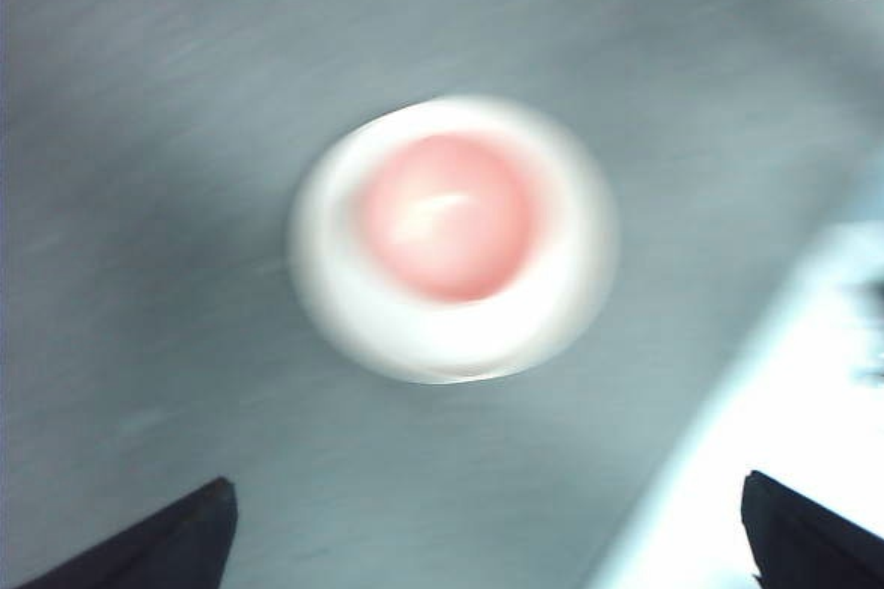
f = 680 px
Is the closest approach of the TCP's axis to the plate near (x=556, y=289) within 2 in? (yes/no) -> No.
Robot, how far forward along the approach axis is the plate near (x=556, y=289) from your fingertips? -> 0.350 m.
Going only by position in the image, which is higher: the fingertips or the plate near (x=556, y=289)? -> The plate near (x=556, y=289).
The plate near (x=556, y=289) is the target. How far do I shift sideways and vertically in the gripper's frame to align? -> Right 0.044 m, down 0.070 m.
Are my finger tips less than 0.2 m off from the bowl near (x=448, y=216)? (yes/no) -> No.
